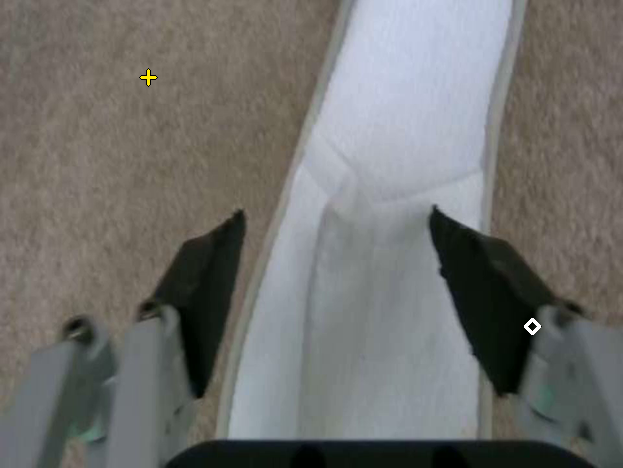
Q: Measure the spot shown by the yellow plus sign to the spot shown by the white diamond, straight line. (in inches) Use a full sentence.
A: The real-world distance between the spot shown by the yellow plus sign and the spot shown by the white diamond is approximately 9.0 inches.
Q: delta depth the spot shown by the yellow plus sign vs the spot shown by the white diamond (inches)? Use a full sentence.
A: Subtracting the depth of the spot shown by the white diamond from that of the spot shown by the yellow plus sign gives 5.2 inches.
